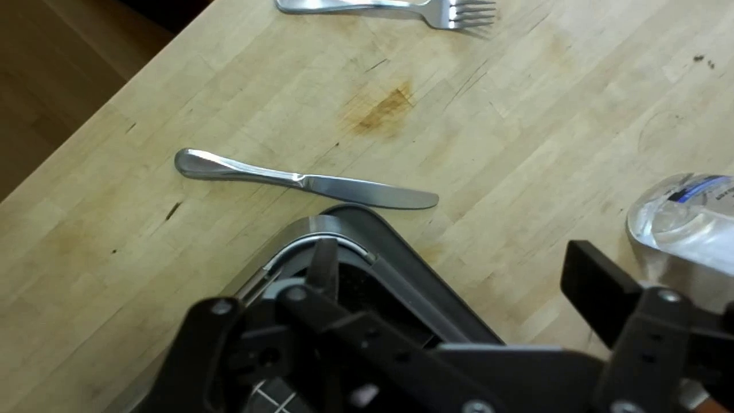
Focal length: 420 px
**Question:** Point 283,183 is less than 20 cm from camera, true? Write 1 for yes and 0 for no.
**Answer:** 0

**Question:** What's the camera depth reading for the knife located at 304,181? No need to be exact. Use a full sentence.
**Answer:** From the viewpoint of this photo, the knife located at 304,181 is 40 cm away.

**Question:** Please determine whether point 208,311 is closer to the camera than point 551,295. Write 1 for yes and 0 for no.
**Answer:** 1

